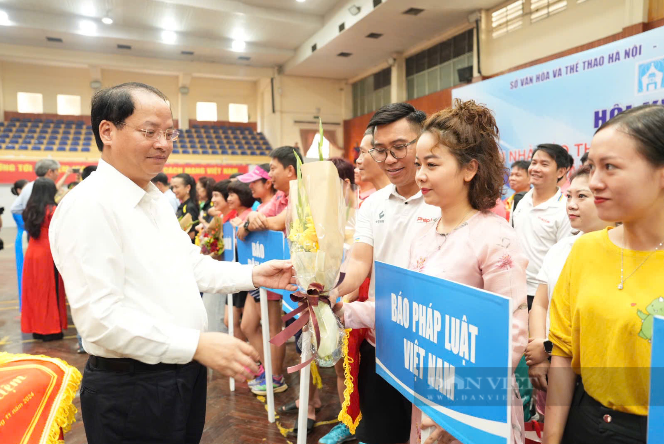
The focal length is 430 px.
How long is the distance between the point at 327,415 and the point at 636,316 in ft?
7.23

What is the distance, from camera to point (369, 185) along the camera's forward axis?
3331 millimetres

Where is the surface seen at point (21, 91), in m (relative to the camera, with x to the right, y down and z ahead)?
(-11.33, -4.75, 15.62)

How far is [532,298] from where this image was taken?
2811 mm

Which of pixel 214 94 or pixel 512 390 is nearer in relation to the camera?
pixel 512 390

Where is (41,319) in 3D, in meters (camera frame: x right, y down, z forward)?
(-2.81, 0.95, 4.15)

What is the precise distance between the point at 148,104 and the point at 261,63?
15204 millimetres

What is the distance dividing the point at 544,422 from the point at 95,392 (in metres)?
1.27

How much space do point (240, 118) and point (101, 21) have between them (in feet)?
23.4

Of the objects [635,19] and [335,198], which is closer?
[335,198]

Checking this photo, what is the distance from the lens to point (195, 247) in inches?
68.7

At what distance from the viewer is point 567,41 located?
25.2 feet

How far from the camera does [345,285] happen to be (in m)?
1.57

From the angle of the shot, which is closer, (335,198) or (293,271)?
(335,198)

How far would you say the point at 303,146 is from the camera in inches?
657

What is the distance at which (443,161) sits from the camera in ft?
4.01

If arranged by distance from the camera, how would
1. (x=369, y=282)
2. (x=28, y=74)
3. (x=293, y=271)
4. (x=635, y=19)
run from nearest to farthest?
(x=293, y=271), (x=369, y=282), (x=635, y=19), (x=28, y=74)

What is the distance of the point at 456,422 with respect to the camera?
101cm

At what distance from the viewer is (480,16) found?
9.50 m

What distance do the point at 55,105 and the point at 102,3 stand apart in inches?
289

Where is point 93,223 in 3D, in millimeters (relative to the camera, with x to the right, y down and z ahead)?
(-652, 5, 1170)

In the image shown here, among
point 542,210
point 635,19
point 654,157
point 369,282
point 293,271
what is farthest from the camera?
point 635,19

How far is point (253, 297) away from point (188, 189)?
220 cm
